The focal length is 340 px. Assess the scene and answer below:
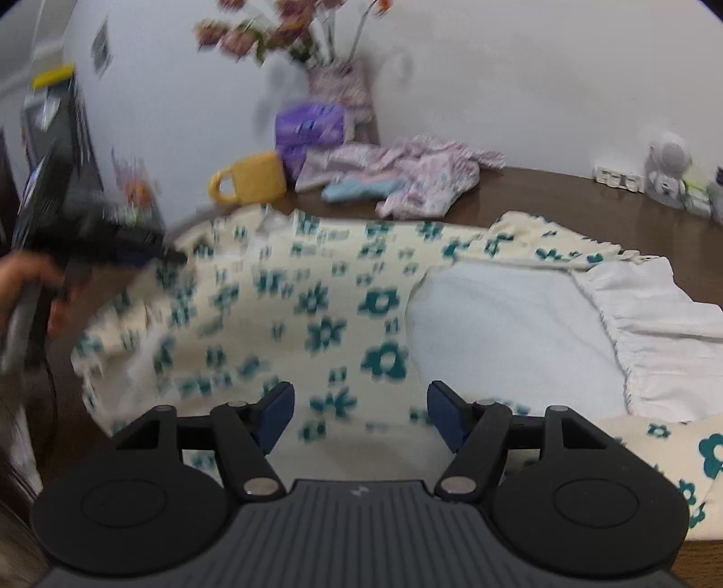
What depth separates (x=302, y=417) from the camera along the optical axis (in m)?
0.167

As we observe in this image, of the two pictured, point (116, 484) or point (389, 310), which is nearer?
point (116, 484)

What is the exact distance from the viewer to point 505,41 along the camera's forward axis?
1.495 ft

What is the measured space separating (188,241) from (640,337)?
440 mm

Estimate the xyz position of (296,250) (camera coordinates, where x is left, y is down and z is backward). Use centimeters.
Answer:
(6.6, -5.6, -33.6)

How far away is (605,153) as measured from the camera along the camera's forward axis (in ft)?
1.544

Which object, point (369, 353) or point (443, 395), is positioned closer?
point (443, 395)

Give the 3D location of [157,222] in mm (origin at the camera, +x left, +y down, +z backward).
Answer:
(1139, -467, -1598)

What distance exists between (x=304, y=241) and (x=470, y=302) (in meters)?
0.199

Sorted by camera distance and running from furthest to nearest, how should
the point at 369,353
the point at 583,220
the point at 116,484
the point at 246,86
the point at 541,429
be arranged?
the point at 246,86 > the point at 583,220 > the point at 369,353 > the point at 541,429 > the point at 116,484

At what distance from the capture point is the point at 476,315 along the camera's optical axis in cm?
22.3

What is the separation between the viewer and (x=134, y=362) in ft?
0.738

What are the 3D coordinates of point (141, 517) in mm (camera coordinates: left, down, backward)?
(37, 36, -40)

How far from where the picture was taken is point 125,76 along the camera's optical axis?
1.149 meters

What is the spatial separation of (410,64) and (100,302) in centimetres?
72.2

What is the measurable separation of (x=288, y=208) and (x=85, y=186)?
258.5 cm

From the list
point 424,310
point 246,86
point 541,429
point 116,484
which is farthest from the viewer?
point 246,86

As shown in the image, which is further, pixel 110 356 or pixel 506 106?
pixel 506 106

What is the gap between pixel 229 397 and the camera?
18.7 cm

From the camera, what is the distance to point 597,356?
0.559 feet

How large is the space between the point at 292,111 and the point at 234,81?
1.742ft

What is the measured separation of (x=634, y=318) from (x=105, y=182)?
9.498 feet

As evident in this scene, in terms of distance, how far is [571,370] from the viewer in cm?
16.7
